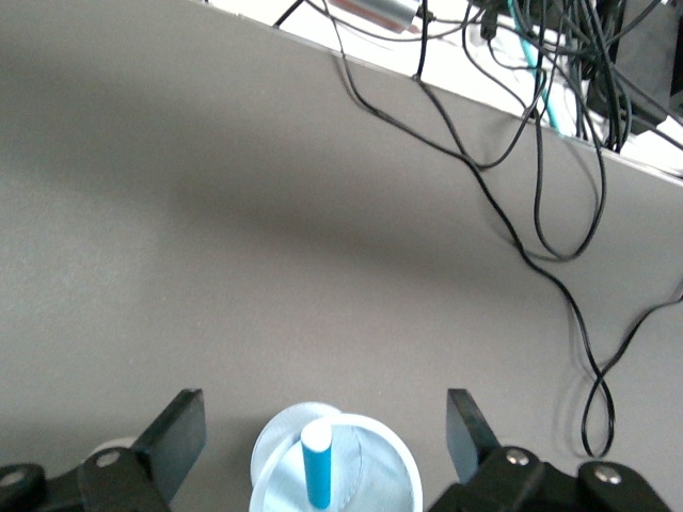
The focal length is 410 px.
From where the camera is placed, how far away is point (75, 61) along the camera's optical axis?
0.315 m

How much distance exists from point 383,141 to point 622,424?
34.1cm

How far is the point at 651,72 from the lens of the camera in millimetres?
485

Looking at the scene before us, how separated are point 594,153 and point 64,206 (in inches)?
19.77

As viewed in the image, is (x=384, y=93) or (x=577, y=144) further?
(x=577, y=144)

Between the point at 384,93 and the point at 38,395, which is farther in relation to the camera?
the point at 384,93

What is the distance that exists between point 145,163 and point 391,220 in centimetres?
20.1

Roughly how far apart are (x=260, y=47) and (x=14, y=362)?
0.305 m

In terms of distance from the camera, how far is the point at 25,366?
261 mm

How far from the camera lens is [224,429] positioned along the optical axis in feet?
0.934

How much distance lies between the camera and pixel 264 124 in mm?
347

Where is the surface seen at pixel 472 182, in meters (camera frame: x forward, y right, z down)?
(0.393, 0.122, -0.071)

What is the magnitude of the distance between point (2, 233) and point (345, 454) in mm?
280

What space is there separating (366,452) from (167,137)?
0.911 feet

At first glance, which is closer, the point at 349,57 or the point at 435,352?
the point at 435,352

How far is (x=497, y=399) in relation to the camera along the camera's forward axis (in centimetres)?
34.8

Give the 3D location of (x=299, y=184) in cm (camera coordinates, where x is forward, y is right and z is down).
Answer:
(34.3, -3.7, -6.1)

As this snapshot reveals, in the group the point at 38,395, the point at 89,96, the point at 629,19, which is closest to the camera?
the point at 38,395

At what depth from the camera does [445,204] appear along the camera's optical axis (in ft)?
1.242

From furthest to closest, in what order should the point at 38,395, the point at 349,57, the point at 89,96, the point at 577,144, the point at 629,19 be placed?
the point at 629,19, the point at 577,144, the point at 349,57, the point at 89,96, the point at 38,395

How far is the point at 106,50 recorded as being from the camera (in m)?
0.323

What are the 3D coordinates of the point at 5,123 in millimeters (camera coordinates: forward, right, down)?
(291, -241, -96)

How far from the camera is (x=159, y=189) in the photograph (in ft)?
1.018
